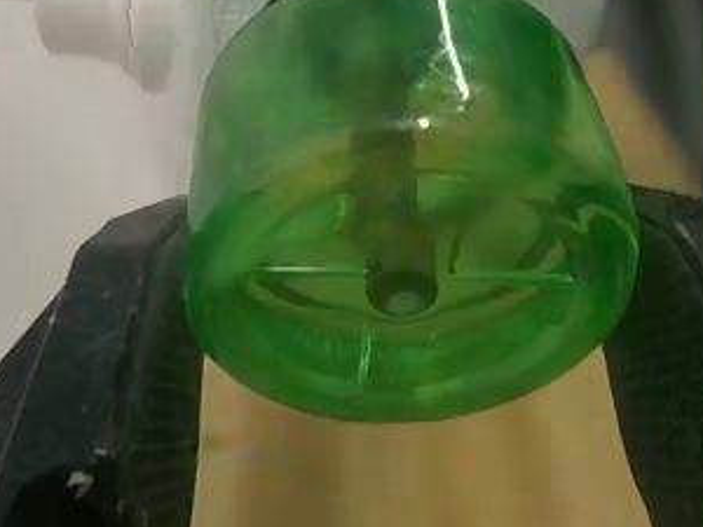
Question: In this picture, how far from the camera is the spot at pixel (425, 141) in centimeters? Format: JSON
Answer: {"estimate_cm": 7.7}

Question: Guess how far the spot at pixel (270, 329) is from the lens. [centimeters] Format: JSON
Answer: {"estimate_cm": 8.7}

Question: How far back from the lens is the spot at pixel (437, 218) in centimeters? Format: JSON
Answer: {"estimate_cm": 8.1}

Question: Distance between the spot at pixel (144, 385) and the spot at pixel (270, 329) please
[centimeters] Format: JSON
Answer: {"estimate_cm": 1.9}

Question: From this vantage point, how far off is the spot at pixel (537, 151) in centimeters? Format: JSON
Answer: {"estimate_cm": 7.8}

